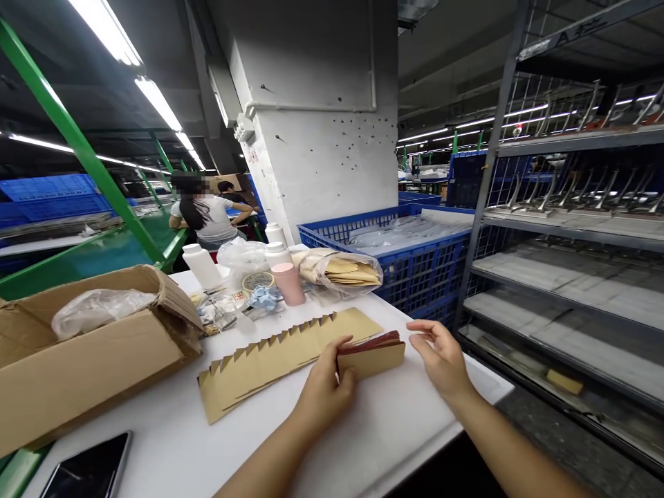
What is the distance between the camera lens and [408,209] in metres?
1.464

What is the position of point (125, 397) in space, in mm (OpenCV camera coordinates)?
(-326, 312, 365)

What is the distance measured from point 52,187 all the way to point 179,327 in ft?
10.437

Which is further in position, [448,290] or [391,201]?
[391,201]

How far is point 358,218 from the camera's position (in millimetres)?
1335

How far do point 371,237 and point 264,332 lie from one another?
68.8 cm

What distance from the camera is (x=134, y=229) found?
38.91 inches

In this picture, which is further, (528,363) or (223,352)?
(528,363)

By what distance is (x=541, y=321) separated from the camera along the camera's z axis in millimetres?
834

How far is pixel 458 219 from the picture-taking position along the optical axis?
110.2 cm

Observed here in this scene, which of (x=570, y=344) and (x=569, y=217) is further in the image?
(x=570, y=344)

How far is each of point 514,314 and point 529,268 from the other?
283mm

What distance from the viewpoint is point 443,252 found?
80.6cm

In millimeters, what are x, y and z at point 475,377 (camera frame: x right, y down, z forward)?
(218, 258, 331)

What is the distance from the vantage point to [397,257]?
695 mm

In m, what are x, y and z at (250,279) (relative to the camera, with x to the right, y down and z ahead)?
(-0.242, 0.121, 0.672)

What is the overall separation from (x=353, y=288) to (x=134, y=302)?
1.567 ft

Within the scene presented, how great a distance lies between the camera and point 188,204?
1675 millimetres

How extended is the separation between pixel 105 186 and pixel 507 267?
62.89 inches

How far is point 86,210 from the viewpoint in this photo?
231.6 centimetres

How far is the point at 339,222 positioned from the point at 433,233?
511 millimetres

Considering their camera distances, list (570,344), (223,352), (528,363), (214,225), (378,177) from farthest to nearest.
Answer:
(214,225) > (378,177) > (528,363) > (570,344) > (223,352)

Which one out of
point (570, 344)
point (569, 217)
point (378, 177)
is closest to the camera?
point (569, 217)
